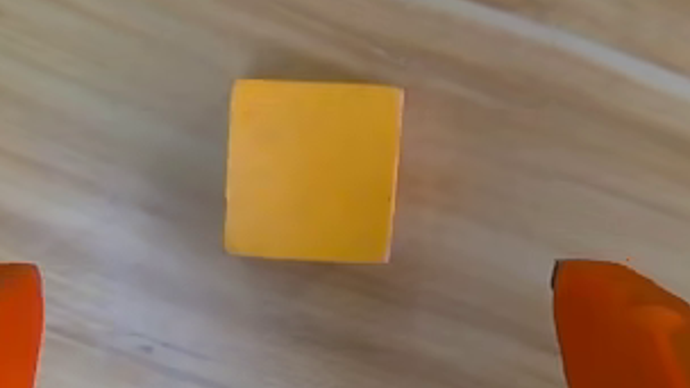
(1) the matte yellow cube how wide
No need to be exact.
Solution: approx. 38 mm
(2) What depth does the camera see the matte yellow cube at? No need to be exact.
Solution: approx. 199 mm
